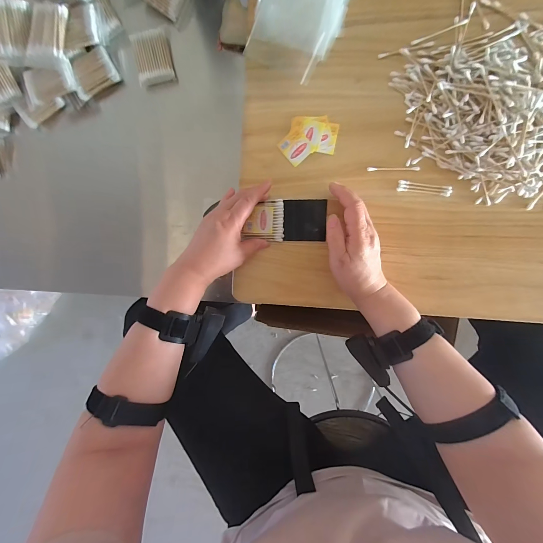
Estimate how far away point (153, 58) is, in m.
0.42
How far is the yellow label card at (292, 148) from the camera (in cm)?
39.2
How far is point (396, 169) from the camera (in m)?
0.38
